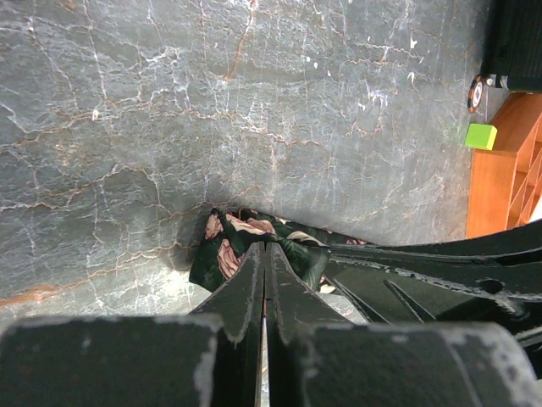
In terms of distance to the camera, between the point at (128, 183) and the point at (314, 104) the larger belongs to the point at (314, 104).
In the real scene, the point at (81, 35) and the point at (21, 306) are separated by 9.2 centimetres, point to point.
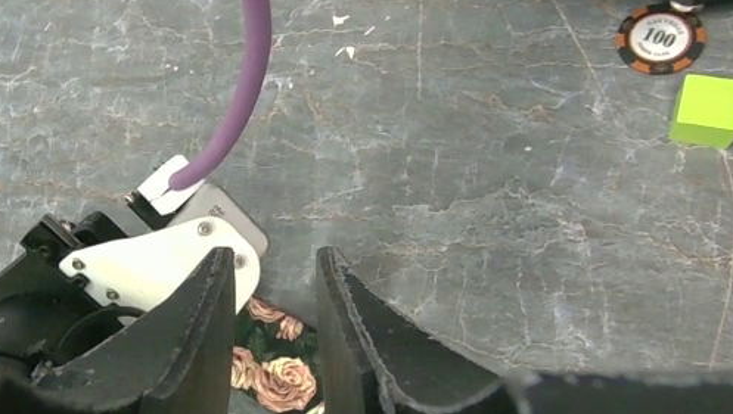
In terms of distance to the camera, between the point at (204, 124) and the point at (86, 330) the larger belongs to the point at (204, 124).
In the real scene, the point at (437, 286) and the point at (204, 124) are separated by 18.2 centimetres, point to point.
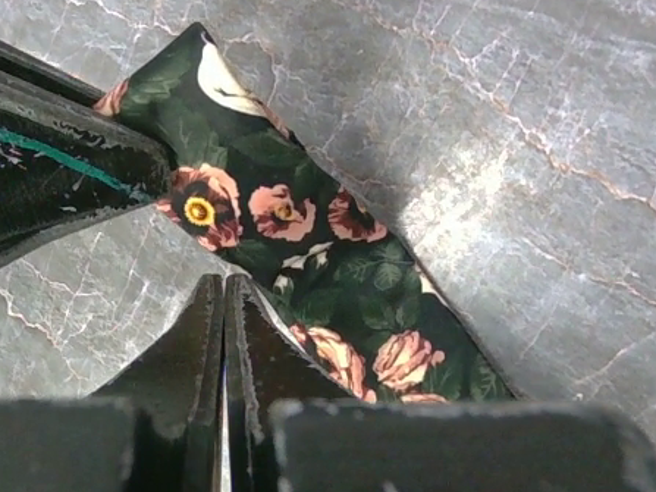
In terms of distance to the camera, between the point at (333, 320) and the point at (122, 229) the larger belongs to the point at (122, 229).
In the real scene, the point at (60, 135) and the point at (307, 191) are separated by 5.5 centimetres, point to point.
